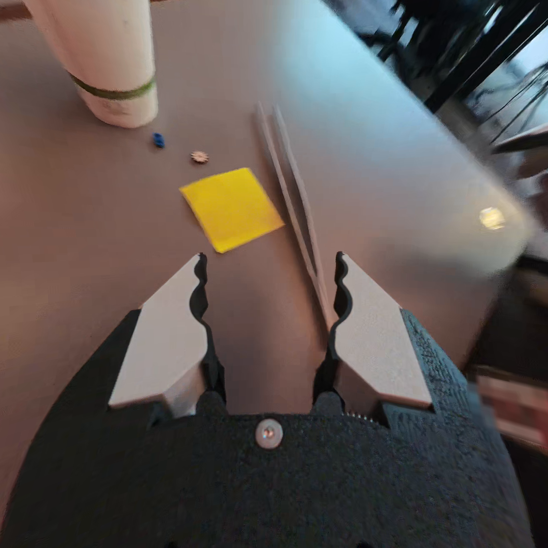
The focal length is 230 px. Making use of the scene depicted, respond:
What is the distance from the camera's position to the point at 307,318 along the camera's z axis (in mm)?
223

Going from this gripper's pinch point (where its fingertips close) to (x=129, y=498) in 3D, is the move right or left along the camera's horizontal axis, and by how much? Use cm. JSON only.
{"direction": "left", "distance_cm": 2.6}

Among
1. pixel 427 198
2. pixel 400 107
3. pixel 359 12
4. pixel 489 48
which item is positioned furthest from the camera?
pixel 359 12

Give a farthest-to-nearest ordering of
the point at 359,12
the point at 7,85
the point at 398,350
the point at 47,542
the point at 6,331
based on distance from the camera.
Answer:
the point at 359,12 → the point at 7,85 → the point at 6,331 → the point at 398,350 → the point at 47,542

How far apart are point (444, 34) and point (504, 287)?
2.22 m

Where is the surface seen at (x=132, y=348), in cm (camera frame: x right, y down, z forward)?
(-4.5, 2.4, 7.3)

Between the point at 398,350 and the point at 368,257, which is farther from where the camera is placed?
the point at 368,257

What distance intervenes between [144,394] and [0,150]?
271 millimetres

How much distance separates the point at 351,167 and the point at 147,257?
26.6 cm

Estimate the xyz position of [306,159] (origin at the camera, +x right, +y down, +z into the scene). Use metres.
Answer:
(0.040, -0.141, 0.284)

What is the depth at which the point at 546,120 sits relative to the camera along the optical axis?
2.18 m

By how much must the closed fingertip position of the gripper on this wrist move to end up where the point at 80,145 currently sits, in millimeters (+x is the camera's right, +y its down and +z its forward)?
(-178, -104, 60)

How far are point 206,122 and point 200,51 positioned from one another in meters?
0.11

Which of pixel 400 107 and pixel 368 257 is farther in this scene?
pixel 400 107

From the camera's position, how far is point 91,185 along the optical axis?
0.20 m

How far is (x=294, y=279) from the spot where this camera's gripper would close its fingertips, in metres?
0.08

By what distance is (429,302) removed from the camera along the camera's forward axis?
0.27 metres

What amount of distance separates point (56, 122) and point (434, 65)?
2.52m

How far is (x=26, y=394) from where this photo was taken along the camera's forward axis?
0.15 meters

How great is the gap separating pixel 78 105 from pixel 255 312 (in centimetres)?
26.4

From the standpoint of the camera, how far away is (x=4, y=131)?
7.78 inches

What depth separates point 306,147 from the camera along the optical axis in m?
0.29

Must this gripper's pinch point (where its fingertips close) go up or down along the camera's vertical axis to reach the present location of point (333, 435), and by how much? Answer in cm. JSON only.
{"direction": "down", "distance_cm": 4.9}

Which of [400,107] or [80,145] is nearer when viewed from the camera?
[80,145]

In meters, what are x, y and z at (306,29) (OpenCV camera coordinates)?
(0.051, -0.388, 0.365)

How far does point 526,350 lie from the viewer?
29.2 cm

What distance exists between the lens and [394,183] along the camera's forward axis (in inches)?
12.40
